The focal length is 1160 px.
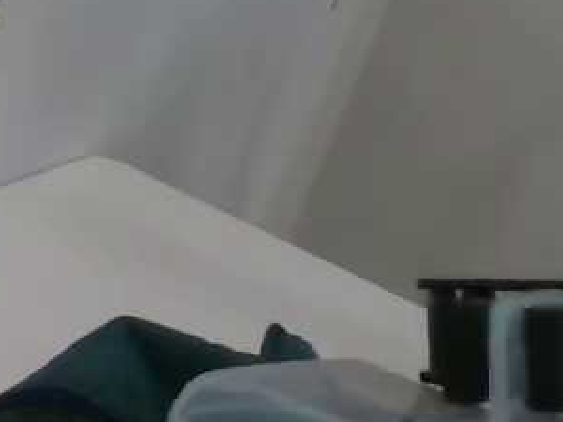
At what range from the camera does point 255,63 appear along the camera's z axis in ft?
3.611

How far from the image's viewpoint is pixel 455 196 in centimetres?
161.1

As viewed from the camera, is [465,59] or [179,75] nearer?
[179,75]

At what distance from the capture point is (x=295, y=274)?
31.67 inches

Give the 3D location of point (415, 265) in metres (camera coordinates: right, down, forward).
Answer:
(0.185, 0.075, 1.647)

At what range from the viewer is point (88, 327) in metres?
0.603

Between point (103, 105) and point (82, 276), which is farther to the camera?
point (103, 105)

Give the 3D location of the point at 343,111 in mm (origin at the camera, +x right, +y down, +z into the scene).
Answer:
(86, -139, 1613)

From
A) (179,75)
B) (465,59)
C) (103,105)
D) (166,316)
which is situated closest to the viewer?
(166,316)

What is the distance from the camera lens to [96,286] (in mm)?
653

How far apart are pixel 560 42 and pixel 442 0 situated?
15.9cm

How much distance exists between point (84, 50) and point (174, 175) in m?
0.321

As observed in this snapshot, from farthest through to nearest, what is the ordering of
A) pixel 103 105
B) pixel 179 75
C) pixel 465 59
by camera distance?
pixel 465 59
pixel 179 75
pixel 103 105

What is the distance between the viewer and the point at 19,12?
625 mm

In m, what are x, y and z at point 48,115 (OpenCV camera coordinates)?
(-0.148, -0.061, 0.726)

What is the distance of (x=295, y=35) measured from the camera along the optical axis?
1.184 metres

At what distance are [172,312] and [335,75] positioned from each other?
83.4cm

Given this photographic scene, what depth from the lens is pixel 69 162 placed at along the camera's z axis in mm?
806

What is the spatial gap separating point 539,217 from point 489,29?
0.852 ft

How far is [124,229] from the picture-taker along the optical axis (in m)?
0.749

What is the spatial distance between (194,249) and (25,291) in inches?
6.91

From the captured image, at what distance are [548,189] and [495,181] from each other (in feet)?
0.223
